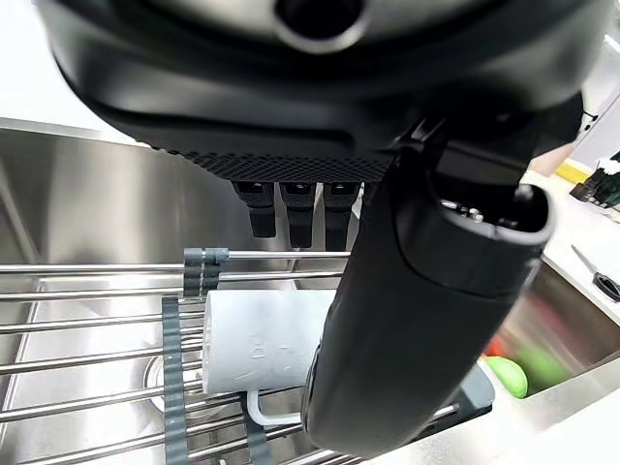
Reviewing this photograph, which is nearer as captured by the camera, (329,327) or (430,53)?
(430,53)

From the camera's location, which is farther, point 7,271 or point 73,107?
point 73,107

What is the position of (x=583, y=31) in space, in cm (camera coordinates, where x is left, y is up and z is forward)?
(-3.7, 3.0, 4.1)

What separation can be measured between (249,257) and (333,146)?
0.220m

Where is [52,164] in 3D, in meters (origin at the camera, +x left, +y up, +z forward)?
(0.272, 0.079, 0.291)

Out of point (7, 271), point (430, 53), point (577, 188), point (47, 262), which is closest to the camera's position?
point (430, 53)

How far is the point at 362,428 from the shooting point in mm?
100

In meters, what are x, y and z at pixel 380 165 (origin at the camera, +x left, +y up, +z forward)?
(-0.014, 0.020, 0.075)

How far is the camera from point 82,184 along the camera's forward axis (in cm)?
31.0

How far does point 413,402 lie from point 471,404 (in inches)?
6.96

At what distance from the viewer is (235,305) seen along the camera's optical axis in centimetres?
20.9

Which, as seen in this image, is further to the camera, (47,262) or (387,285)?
(47,262)

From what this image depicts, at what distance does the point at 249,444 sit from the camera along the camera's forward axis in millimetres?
183

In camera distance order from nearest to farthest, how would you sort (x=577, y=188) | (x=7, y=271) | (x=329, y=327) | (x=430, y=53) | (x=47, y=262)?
(x=430, y=53), (x=329, y=327), (x=7, y=271), (x=47, y=262), (x=577, y=188)

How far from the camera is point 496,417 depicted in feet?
0.735

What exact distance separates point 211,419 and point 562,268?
59.2cm

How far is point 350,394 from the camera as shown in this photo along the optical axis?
0.093m

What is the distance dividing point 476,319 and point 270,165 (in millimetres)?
65

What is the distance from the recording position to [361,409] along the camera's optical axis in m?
0.094

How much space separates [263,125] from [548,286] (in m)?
0.584

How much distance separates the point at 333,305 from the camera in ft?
0.311

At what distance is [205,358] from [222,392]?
0.030 metres

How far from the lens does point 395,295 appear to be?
7.1 cm
